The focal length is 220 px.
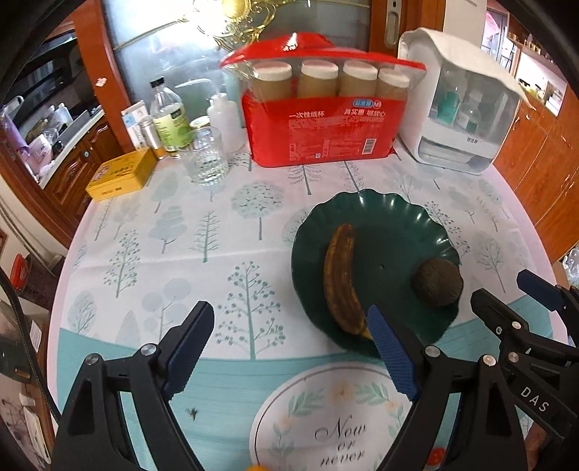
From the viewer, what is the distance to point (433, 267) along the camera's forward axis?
0.216m

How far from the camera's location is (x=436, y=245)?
0.893 ft

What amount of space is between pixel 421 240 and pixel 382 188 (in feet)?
0.394

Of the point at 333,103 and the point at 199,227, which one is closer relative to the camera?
the point at 333,103

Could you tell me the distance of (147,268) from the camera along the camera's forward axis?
293 mm

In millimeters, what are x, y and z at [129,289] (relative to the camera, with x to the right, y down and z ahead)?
(-244, 67, 275)

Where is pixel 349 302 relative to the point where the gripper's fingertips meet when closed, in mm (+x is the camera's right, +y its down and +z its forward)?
(65, 25, 93)

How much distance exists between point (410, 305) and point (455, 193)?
281 millimetres

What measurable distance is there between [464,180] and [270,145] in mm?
430

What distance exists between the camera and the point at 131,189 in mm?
387

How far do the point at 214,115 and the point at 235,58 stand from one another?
155 mm

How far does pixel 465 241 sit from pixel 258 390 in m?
0.385

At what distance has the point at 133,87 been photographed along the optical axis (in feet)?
1.134

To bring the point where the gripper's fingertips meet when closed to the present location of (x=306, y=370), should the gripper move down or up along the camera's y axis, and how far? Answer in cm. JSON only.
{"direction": "down", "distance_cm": 10.3}

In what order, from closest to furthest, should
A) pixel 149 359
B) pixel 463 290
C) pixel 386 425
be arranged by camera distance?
pixel 149 359 → pixel 386 425 → pixel 463 290

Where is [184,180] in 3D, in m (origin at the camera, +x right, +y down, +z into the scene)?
(-0.206, -0.128, 0.393)

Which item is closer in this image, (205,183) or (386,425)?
(386,425)

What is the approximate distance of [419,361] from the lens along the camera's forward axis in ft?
0.211

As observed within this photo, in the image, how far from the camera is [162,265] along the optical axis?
295mm

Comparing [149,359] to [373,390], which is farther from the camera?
[373,390]

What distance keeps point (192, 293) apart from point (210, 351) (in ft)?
0.265

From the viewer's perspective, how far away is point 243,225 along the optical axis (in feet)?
1.070

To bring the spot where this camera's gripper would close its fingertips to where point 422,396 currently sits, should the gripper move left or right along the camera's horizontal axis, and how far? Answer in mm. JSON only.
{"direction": "right", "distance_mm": 42}

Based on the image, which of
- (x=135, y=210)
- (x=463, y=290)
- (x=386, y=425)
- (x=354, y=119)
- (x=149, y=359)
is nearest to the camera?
(x=149, y=359)

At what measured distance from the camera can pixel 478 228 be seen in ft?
0.999

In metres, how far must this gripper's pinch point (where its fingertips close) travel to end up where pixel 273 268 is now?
0.158

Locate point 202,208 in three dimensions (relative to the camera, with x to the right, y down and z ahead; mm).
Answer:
(-145, -63, 351)
